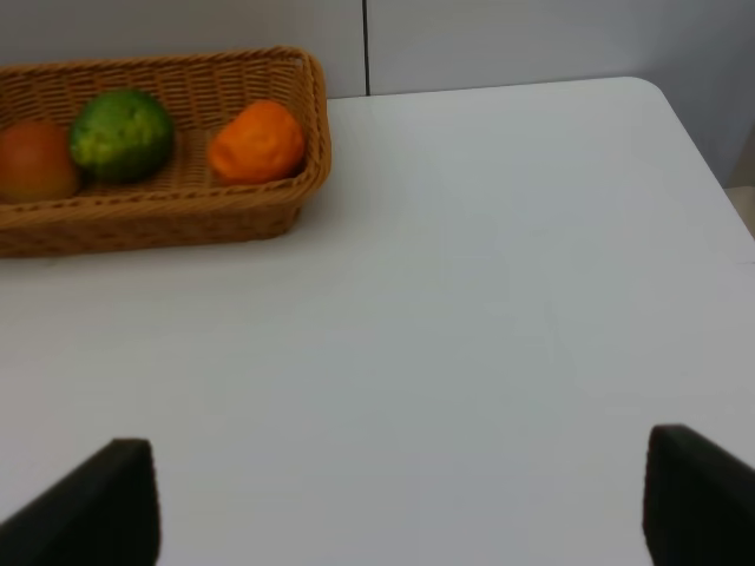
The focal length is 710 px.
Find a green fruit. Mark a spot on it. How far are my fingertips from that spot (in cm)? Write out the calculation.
Where the fingertips would meet: at (402, 470), depth ≈ 12.0 cm
Green fruit: at (122, 132), depth ≈ 55.2 cm
Ahead = object depth - fingertip depth = 55.2 - 12.0 = 43.2 cm
Right of the fingertips ≈ -19.9 cm
Down from the fingertips ≈ -15.1 cm
Straight-line distance = √(ahead² + right² + down²) = √(43.2² + (-19.9)² + (-15.1)²) = 49.9 cm
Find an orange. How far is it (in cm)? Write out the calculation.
Pixel: (257, 150)
Edge pixels: (226, 182), (292, 116)
Size in the image = √((292 - 226)² + (182 - 116)²) = 93 px
Physical size ≈ 7.0 cm
Depth = focal length × physical size / size in the image = 710 × 7.0 / 93 = 53.4 cm
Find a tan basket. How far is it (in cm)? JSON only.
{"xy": [182, 206], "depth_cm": 48.5}
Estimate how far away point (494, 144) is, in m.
0.640
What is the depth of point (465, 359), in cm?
47.1
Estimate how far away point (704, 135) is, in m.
0.781
